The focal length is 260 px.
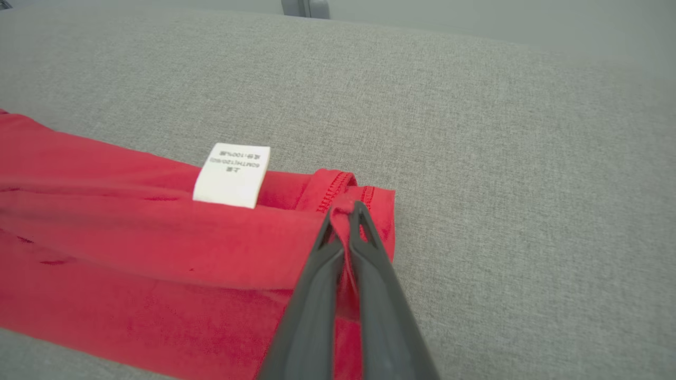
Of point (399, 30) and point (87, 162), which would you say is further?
point (399, 30)

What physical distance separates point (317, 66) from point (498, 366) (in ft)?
0.825

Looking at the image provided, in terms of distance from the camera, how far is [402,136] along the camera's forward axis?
19.6cm

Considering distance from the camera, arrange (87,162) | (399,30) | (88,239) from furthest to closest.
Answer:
(399,30) > (87,162) > (88,239)

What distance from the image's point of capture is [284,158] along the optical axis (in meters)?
0.189

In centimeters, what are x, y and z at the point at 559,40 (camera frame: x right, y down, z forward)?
(42.8, -28.5, 48.6)

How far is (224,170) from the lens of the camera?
0.382 feet

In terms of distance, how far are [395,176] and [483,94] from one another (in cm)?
11.5

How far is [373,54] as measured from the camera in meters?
0.248

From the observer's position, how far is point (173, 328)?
0.464 feet

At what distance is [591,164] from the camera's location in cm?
18.6

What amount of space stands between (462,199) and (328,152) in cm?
9.7

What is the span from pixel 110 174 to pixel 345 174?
6.07 inches

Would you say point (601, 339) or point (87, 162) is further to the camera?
point (87, 162)

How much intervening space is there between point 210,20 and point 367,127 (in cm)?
23.7

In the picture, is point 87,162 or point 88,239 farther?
point 87,162

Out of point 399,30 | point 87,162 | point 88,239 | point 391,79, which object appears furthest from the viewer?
point 399,30

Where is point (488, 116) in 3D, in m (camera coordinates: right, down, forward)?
(0.119, -0.057, 0.205)

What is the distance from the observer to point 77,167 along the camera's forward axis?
0.173m

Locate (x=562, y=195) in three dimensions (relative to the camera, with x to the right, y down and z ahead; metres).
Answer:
(0.153, 0.005, 0.174)

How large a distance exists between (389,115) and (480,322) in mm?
151

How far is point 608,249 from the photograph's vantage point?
0.158 m

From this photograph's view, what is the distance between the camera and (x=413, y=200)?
0.172m
